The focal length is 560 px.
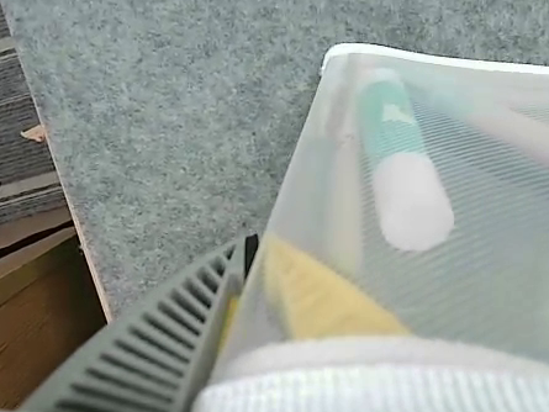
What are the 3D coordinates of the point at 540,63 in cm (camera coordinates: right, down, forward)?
(11.9, -6.4, 24.6)

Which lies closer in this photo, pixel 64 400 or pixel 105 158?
pixel 64 400

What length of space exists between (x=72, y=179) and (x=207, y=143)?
0.209 ft

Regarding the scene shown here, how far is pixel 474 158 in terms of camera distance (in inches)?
7.31

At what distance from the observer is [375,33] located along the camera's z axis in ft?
0.799

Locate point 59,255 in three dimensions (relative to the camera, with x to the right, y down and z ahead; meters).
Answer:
(-0.173, 0.040, 0.460)

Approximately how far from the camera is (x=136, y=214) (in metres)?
0.257

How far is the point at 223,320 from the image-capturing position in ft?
0.296

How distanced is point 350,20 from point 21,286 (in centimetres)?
28.2

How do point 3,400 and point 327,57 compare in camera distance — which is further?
point 3,400

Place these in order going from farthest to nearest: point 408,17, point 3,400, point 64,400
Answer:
1. point 3,400
2. point 408,17
3. point 64,400

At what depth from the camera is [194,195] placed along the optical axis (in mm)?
256

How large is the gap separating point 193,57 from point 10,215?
3.302ft

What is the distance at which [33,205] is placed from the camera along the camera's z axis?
1120 millimetres

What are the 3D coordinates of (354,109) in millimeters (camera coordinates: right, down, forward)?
(28, -33, 192)

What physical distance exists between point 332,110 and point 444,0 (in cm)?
9.4

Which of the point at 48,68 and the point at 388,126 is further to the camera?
the point at 48,68

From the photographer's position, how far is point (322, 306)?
0.086m

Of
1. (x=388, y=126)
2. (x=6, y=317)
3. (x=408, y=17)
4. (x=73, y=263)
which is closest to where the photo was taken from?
(x=388, y=126)

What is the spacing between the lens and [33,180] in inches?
43.73

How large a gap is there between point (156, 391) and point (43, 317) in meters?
0.362

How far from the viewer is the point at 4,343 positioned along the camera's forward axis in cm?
34.4

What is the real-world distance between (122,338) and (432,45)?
0.682ft
